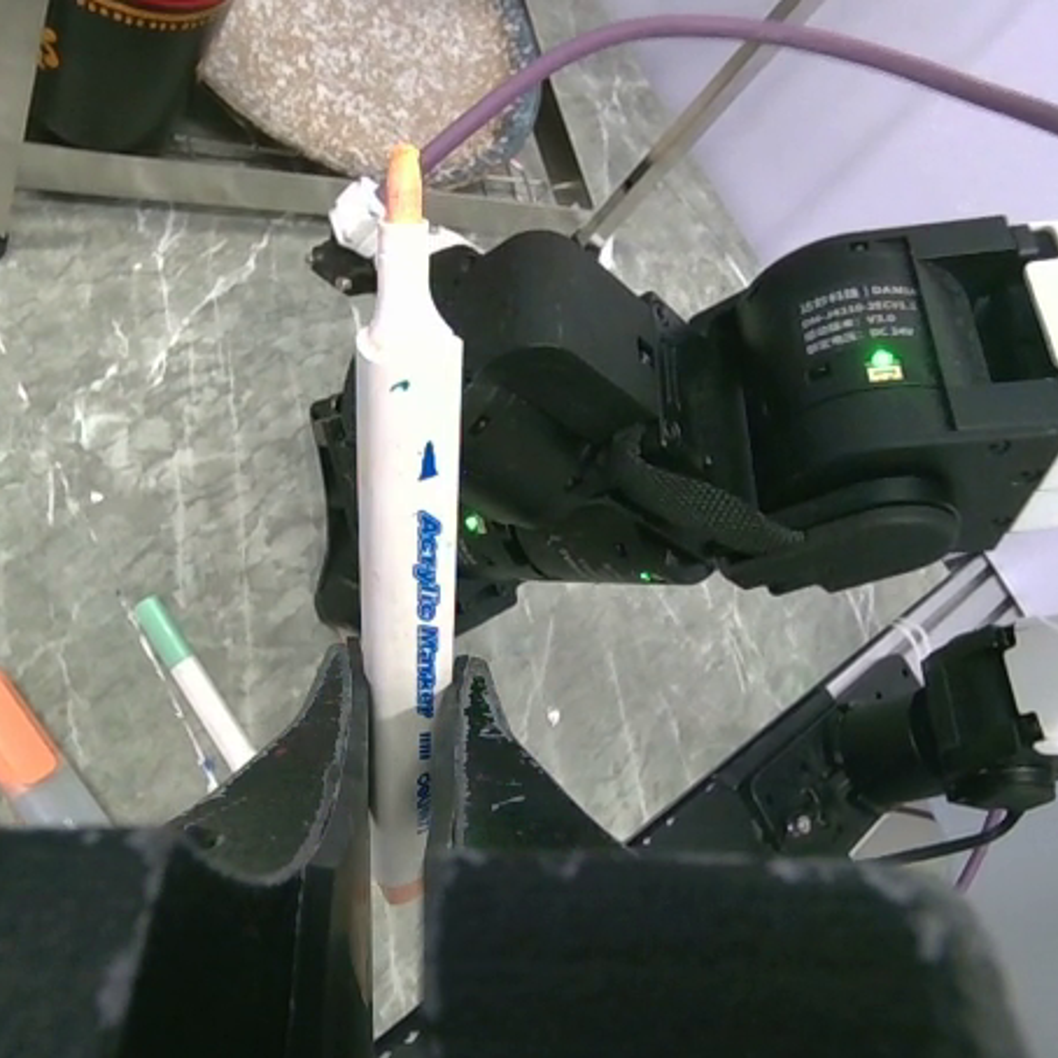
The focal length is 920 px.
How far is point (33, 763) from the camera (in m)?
0.326
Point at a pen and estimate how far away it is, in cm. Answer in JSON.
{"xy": [411, 537], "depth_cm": 11.1}
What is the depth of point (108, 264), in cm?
43.9
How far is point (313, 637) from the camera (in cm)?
42.0
